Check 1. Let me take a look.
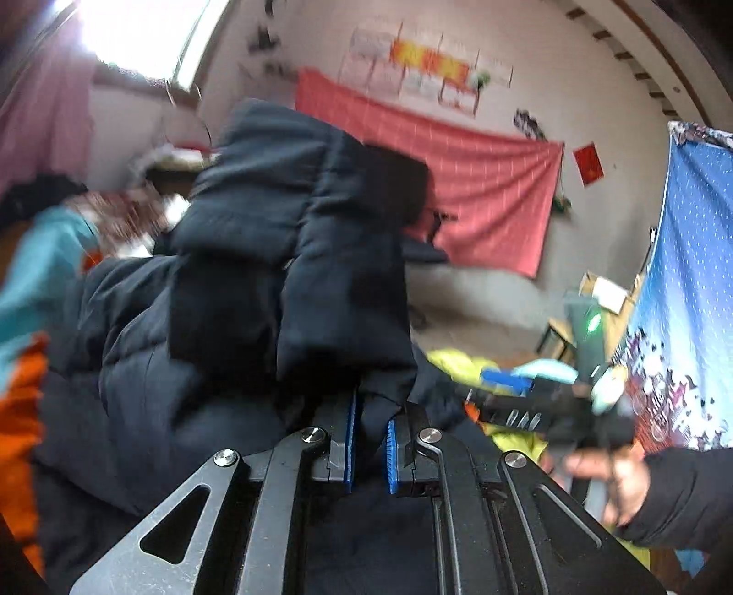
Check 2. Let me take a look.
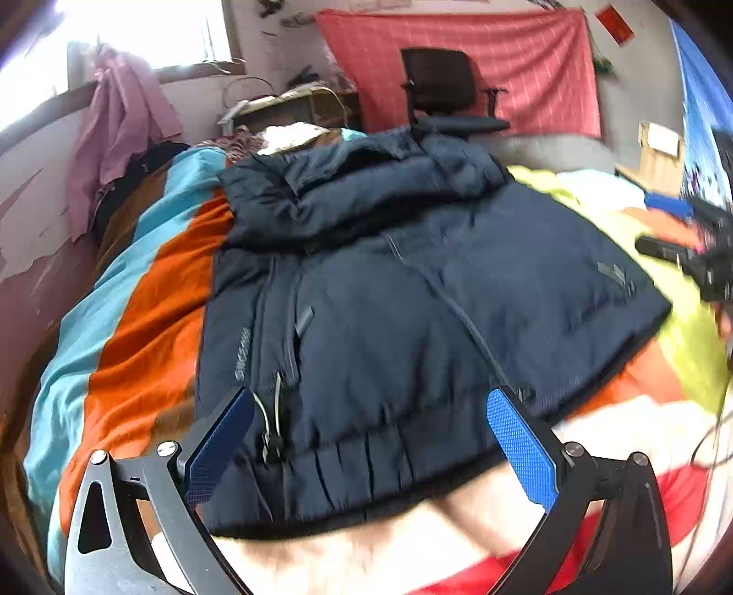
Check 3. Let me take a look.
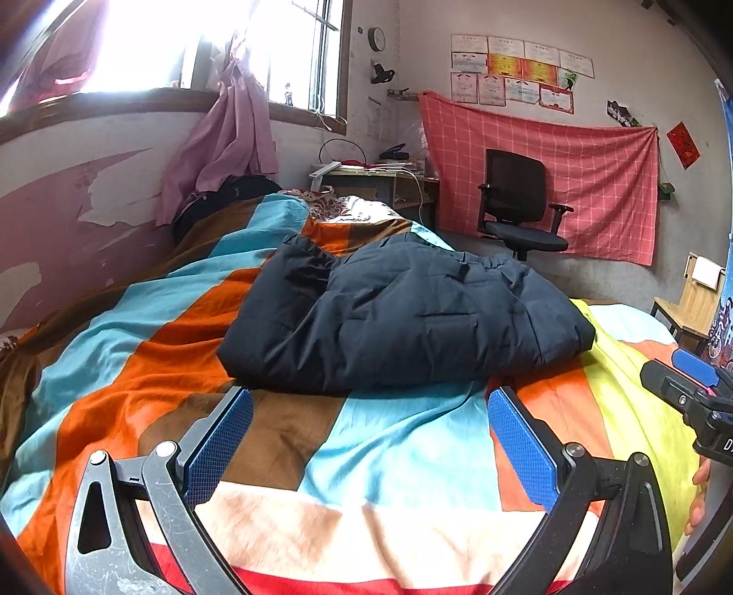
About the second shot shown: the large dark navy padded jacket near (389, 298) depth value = 21.3 cm
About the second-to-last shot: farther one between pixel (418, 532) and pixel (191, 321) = pixel (191, 321)
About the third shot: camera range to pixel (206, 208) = 62.9 cm
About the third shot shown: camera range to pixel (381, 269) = 38.8 cm
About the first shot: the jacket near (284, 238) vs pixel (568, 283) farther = pixel (568, 283)
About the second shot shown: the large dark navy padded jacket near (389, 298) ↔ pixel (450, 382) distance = 8.1 cm
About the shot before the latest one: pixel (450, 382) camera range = 16.1 cm
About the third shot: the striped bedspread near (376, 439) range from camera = 27.5 cm
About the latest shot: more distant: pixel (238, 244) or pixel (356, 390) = pixel (238, 244)
